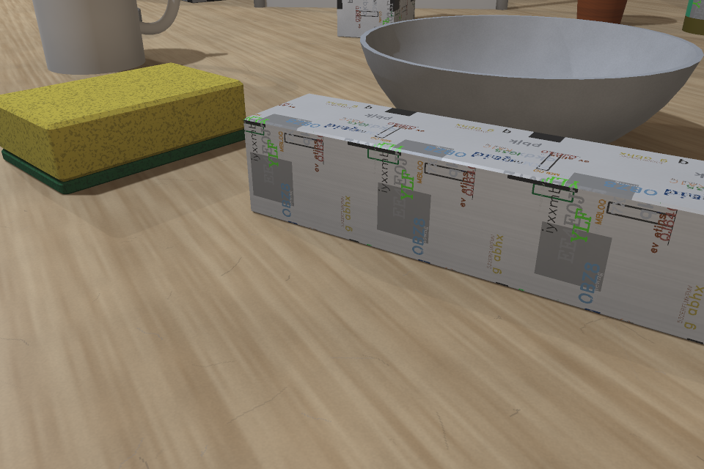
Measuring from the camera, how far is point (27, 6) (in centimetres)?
83.4

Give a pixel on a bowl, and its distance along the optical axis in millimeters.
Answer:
(532,56), 405 millimeters

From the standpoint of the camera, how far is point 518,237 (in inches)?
8.14

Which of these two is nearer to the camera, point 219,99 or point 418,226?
point 418,226

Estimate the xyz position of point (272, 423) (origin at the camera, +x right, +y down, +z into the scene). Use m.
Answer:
(-0.020, 0.048, 0.160)

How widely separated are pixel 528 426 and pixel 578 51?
0.300 meters

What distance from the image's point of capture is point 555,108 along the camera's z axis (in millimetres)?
268

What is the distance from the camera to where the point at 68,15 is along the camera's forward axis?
0.474m

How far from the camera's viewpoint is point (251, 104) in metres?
0.420

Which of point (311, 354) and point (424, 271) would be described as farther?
point (424, 271)

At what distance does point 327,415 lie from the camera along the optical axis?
6.41 inches

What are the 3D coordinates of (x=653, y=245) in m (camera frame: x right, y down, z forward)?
(0.089, 0.003, 0.184)

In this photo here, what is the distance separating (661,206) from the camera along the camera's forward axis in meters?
0.179

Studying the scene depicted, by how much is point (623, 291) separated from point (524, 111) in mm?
105

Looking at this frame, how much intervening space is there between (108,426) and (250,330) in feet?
0.166

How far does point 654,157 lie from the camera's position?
0.211 m

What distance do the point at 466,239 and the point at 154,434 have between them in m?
0.119

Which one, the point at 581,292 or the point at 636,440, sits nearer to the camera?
the point at 636,440
